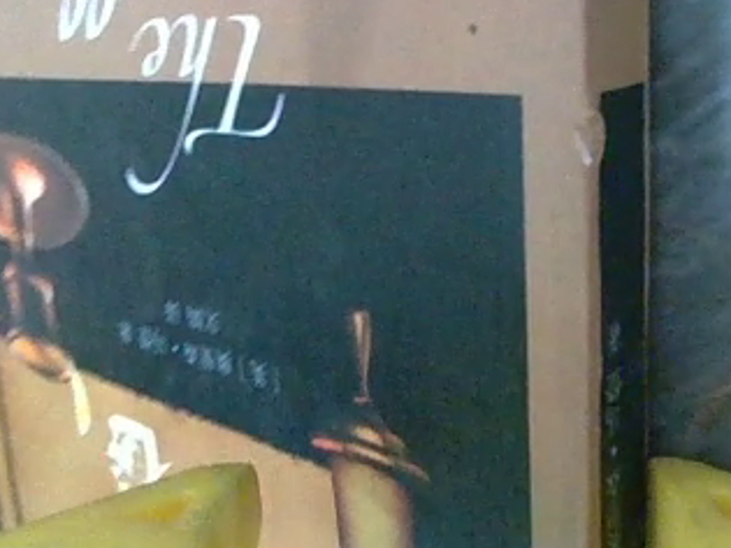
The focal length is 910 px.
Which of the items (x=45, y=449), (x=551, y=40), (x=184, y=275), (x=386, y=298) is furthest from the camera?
(x=45, y=449)

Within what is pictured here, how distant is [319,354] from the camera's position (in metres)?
0.10

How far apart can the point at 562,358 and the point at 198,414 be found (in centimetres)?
5.9

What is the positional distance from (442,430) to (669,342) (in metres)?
0.03

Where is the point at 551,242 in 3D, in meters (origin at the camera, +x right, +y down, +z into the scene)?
(0.016, -0.003, 0.078)

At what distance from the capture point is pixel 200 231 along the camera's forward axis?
0.11 metres

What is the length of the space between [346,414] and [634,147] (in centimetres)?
4.5

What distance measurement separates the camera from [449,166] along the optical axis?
0.08 m

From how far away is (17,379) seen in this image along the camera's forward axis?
0.522 ft

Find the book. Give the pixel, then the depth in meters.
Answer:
(226, 82), 0.101 meters

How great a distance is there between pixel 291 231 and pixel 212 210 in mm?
13

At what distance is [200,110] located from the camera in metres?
0.10

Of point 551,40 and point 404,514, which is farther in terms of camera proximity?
point 404,514

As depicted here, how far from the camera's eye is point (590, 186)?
7.5 cm

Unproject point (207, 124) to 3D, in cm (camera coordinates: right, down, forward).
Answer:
(-1.8, -1.7, 10.5)

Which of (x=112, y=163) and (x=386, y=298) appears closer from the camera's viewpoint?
(x=386, y=298)

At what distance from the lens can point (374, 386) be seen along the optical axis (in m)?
0.10

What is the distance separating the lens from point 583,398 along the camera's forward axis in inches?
3.21
